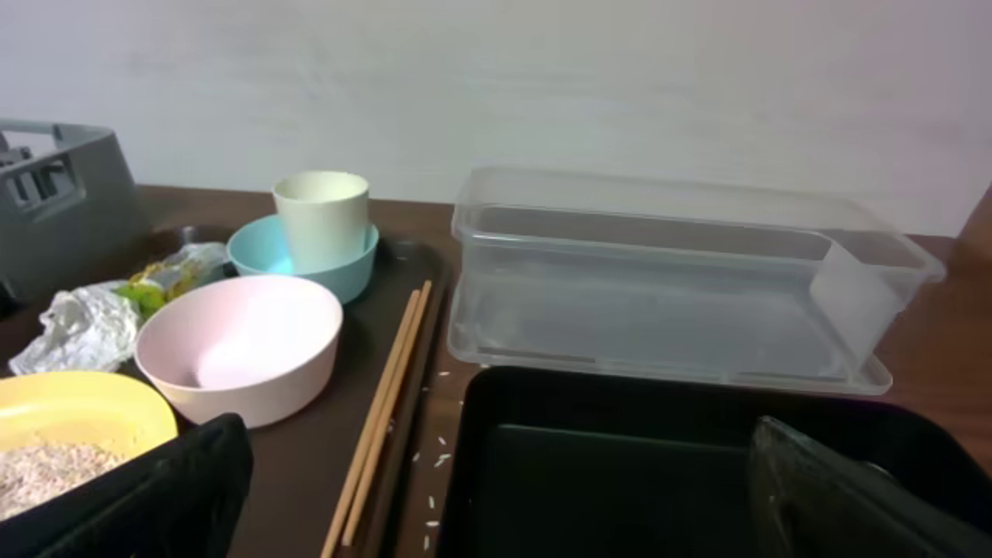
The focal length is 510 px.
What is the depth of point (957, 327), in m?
0.445
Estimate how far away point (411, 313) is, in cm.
40.6
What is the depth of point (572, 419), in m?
0.311
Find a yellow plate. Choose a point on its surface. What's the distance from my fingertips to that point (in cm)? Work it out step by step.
Where the fingertips would meet: pixel (490, 461), depth ≈ 9.5 cm
Yellow plate: pixel (64, 408), depth ≈ 29.9 cm
Forward = object depth − fingertip depth = 29.9 − 9.5 = 20.4 cm
Right of the fingertips ≈ -25.6 cm
Down from the fingertips ≈ 4.4 cm
Distance = √(forward² + right² + down²) = √(20.4² + (-25.6)² + 4.4²) = 33.0 cm
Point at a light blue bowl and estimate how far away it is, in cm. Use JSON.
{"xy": [256, 245], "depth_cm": 42.4}
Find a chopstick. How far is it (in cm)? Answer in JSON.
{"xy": [425, 293], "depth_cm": 42.9}
